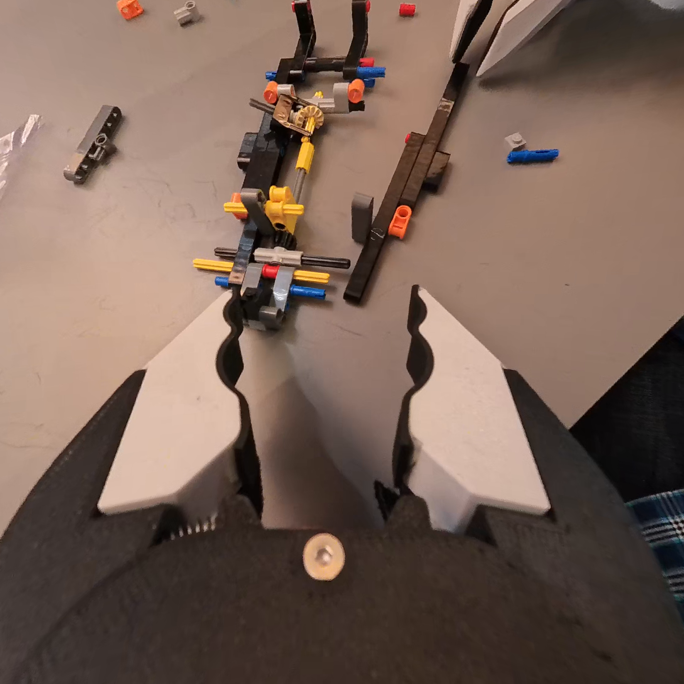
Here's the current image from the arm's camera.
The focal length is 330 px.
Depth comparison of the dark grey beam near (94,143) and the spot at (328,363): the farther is the dark grey beam near (94,143).
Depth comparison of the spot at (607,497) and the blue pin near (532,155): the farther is the blue pin near (532,155).
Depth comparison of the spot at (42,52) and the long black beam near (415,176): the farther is the spot at (42,52).
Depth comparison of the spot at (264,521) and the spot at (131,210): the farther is the spot at (131,210).
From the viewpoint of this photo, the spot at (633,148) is 17.7 cm away.
